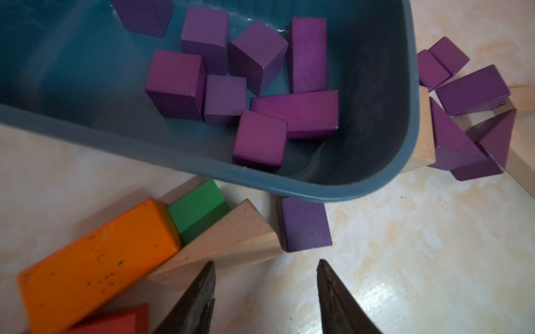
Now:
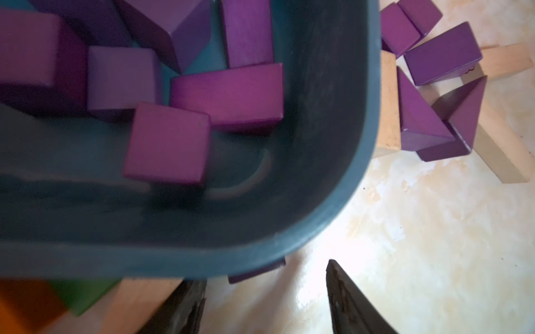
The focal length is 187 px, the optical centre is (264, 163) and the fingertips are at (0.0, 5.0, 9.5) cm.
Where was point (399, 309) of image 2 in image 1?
[439, 314]
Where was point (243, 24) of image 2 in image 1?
[306, 63]
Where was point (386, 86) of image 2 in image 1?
[422, 110]
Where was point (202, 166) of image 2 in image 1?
[281, 155]
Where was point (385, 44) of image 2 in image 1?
[419, 80]
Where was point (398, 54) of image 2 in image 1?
[430, 88]
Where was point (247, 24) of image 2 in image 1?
[309, 63]
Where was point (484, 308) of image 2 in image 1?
out of view
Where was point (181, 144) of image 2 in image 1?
[269, 139]
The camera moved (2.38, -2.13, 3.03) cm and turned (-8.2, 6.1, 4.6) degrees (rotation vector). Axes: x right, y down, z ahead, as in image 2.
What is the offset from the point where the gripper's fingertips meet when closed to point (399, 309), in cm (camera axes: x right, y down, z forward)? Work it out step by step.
Same point in image 1: (439, 314)
Lens distortion: small
Without the rotation = (439, 314) rotated by (8.2, -6.1, -4.6) degrees = (401, 253)
Disparity in y = 253 - 309 = -56 px
Pixels from centre = 253 - 163 = 90 px
Depth = (focal length × move down - pixels from centre × move ahead) / disparity = (187 × (-2.13) - 90 × 3.03) / (-56) = (-398.31 - 272.7) / (-56) = -671.01 / (-56) = 12.0 cm
Right of the camera ≈ 8.7 cm
Down from the camera ≈ 8.8 cm
From the fingertips = (right, down, depth) - fingertips = (8.7, 8.8, 12.0) - (0.0, 5.0, 9.5) = (8.7, 3.8, 2.5) cm
Between the fingers? no
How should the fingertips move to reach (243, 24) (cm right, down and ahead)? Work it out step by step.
Same point in image 1: (306, 63)
Lens distortion: small
Without the rotation = (306, 63) rotated by (8.2, -6.1, -4.6) degrees = (279, 25)
Disparity in x = 279 - 243 = 36 px
Pixels from centre = 279 - 264 = 15 px
Depth = (focal length × move right - pixels from centre × move ahead) / disparity = (187 × 2.38 - 15 × 3.03) / 36 = (445.06 - 45.45) / 36 = 399.61 / 36 = 11.1 cm
Right of the camera ≈ -1.2 cm
Down from the camera ≈ -7.7 cm
From the fingertips = (right, down, depth) - fingertips = (-1.2, -7.7, 11.1) - (0.0, 5.0, 9.5) = (-1.2, -12.7, 1.6) cm
Between the fingers? no
